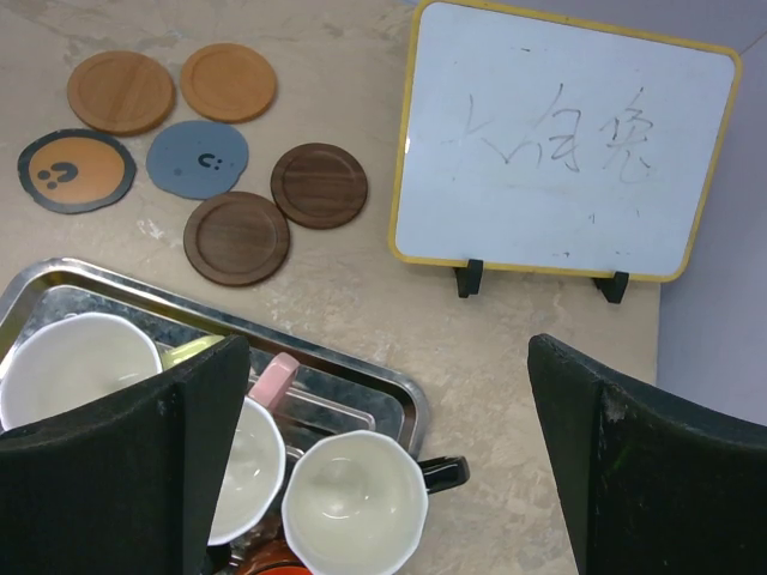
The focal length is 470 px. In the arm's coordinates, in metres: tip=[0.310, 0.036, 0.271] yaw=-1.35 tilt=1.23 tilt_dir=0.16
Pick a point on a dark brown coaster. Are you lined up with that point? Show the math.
Dark brown coaster: pixel (318, 179)
Spot straight below the gripper: (335, 411)
Gap right in the image ≈ -0.026 m
Gap up in the image ≈ 0.213 m
Image right, in the arm's axes = (cos(yaw), sin(yaw)) = (cos(-1.35), sin(-1.35)) = (0.219, -0.976)
Image up, in the arm's axes = (-sin(yaw), cos(yaw)) = (0.976, 0.219)
Move = gap right × image right + gap up × image up = -0.026 × (0.219, -0.976) + 0.213 × (0.976, 0.219) = (0.202, 0.072) m
Goal = tip + move = (0.310, 0.036) + (0.202, 0.072) = (0.512, 0.108) m
Length of the move = √(0.202² + 0.072²) = 0.214 m
Lined up (within 0.02 m)? 0.214 ≥ 0.02, so no
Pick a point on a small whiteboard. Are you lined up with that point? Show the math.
Small whiteboard: pixel (560, 138)
Spot straight below the gripper: (335, 411)
Gap right in the image ≈ 0.177 m
Gap up in the image ≈ 0.224 m
Image right, in the arm's axes = (cos(yaw), sin(yaw)) = (cos(-1.35), sin(-1.35)) = (0.219, -0.976)
Image up, in the arm's axes = (-sin(yaw), cos(yaw)) = (0.976, 0.219)
Move = gap right × image right + gap up × image up = 0.177 × (0.219, -0.976) + 0.224 × (0.976, 0.219) = (0.257, -0.124) m
Goal = tip + move = (0.310, 0.036) + (0.257, -0.124) = (0.567, -0.088) m
Length of the move = √(0.257² + (-0.124)²) = 0.285 m
Lined up (within 0.02 m)? 0.285 ≥ 0.02, so no
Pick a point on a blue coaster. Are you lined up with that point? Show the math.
Blue coaster: pixel (195, 158)
Spot straight below the gripper: (335, 411)
Gap right in the image ≈ -0.138 m
Gap up in the image ≈ 0.224 m
Image right, in the arm's axes = (cos(yaw), sin(yaw)) = (cos(-1.35), sin(-1.35)) = (0.219, -0.976)
Image up, in the arm's axes = (-sin(yaw), cos(yaw)) = (0.976, 0.219)
Move = gap right × image right + gap up × image up = -0.138 × (0.219, -0.976) + 0.224 × (0.976, 0.219) = (0.188, 0.184) m
Goal = tip + move = (0.310, 0.036) + (0.188, 0.184) = (0.498, 0.220) m
Length of the move = √(0.188² + 0.184²) = 0.263 m
Lined up (within 0.02 m)? 0.263 ≥ 0.02, so no
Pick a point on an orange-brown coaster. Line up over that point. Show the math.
Orange-brown coaster: pixel (121, 92)
Spot straight below the gripper: (335, 411)
Gap right in the image ≈ -0.211 m
Gap up in the image ≈ 0.282 m
Image right, in the arm's axes = (cos(yaw), sin(yaw)) = (cos(-1.35), sin(-1.35)) = (0.219, -0.976)
Image up, in the arm's axes = (-sin(yaw), cos(yaw)) = (0.976, 0.219)
Move = gap right × image right + gap up × image up = -0.211 × (0.219, -0.976) + 0.282 × (0.976, 0.219) = (0.229, 0.268) m
Goal = tip + move = (0.310, 0.036) + (0.229, 0.268) = (0.539, 0.304) m
Length of the move = √(0.229² + 0.268²) = 0.353 m
Lined up to begin with (within 0.02 m)? 0.353 ≥ 0.02, so no
